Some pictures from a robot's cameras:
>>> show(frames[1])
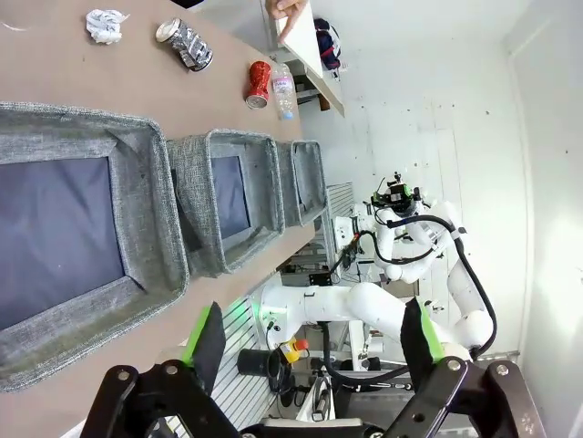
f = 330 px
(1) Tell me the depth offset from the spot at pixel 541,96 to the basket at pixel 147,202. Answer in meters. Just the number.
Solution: -1.96
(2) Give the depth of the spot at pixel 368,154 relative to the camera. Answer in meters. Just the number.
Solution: 3.58
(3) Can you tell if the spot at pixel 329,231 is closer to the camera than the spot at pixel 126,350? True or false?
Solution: false
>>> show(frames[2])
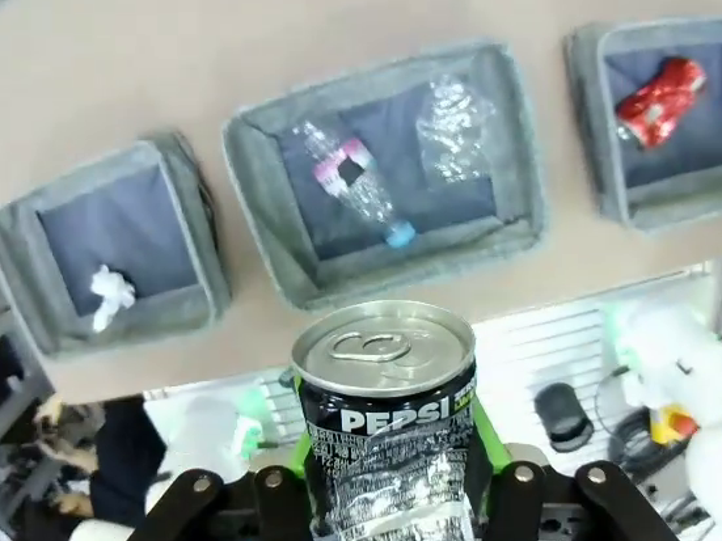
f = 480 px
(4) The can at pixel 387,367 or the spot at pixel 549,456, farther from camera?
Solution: spot at pixel 549,456
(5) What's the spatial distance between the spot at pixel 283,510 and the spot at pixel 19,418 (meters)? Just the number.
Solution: 1.97
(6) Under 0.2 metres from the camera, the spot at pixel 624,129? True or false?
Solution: false
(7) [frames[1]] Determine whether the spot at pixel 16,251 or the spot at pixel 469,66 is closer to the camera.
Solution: spot at pixel 16,251
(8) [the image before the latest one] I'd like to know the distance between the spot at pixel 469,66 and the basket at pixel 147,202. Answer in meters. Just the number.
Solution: 3.72
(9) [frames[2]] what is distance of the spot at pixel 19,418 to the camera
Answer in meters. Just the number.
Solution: 1.45
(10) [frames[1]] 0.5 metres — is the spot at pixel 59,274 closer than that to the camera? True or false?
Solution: true
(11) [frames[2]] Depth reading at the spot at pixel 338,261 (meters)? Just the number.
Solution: 0.54
